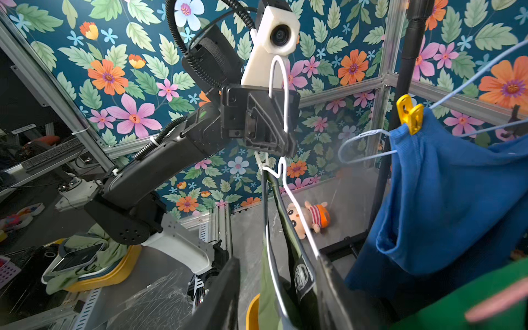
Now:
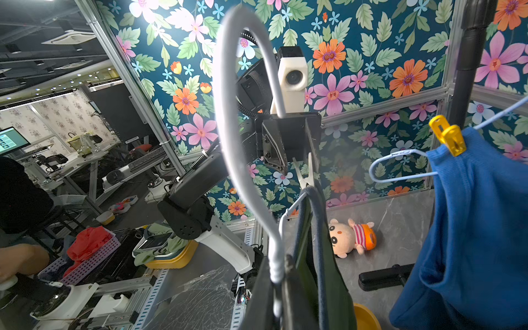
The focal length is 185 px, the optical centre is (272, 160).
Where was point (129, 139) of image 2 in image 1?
[19, 128]
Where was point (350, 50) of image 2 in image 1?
[303, 34]
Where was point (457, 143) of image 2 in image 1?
[417, 122]
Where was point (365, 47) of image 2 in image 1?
[317, 32]
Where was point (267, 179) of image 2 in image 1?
[222, 169]
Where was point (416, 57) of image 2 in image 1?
[360, 47]
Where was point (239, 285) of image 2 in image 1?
[197, 286]
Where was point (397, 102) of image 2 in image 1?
[344, 90]
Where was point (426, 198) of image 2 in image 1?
[367, 176]
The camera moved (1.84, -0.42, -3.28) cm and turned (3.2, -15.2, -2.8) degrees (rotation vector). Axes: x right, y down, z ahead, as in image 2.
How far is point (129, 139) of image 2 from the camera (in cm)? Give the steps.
In image 1: (19, 128)
Lens distortion: small
With the camera's turn undone = (19, 128) rotated by (-3.2, 15.2, 2.8) degrees = (126, 137)
Disparity in x = 126 - 129 = -3 px, too small to triangulate
Estimated depth ≈ 78.3 cm
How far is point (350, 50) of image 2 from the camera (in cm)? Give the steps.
In image 1: (303, 34)
Lens distortion: small, but non-square pixels can throw off triangulation
Estimated depth ≈ 57.4 cm
